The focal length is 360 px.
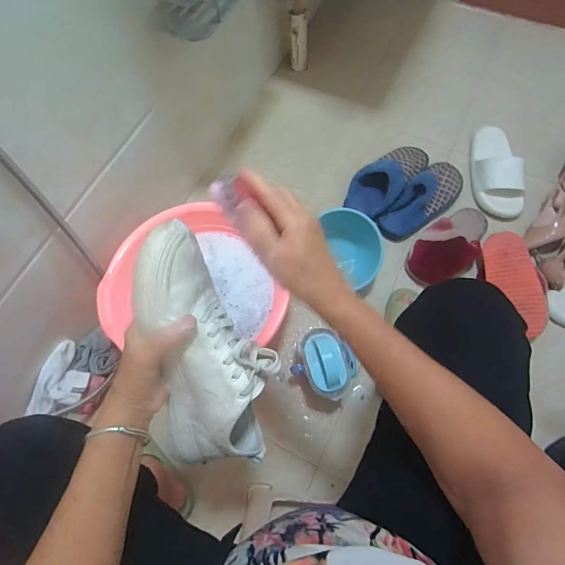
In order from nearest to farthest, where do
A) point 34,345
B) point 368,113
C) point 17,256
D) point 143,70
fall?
point 17,256
point 143,70
point 34,345
point 368,113

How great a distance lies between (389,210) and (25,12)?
2.508ft

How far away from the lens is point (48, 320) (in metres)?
0.75

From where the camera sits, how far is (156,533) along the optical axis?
575mm

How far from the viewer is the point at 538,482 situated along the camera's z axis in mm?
253

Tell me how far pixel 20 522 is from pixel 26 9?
62.5cm

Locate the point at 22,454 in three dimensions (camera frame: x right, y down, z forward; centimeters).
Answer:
(-29.1, 19.3, 41.2)

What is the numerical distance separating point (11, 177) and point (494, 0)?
68.14 inches

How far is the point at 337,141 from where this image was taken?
1071mm

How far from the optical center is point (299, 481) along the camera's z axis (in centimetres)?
74.8

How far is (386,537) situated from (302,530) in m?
0.08

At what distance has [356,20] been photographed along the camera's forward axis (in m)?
1.12

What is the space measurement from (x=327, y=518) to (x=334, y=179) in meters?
0.85

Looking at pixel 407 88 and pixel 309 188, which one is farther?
pixel 407 88

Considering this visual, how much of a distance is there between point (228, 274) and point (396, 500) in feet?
1.78

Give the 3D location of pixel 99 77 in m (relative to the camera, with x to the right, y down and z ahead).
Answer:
(-0.301, -0.338, 0.600)

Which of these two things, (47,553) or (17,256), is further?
(17,256)

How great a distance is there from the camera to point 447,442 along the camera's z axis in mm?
294

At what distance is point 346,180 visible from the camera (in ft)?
3.32

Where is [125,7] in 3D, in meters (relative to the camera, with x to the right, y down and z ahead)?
(-0.252, -0.443, 0.587)

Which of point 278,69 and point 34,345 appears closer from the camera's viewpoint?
point 34,345

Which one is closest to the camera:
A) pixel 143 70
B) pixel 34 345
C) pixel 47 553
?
pixel 47 553

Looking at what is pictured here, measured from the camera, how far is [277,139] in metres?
1.06
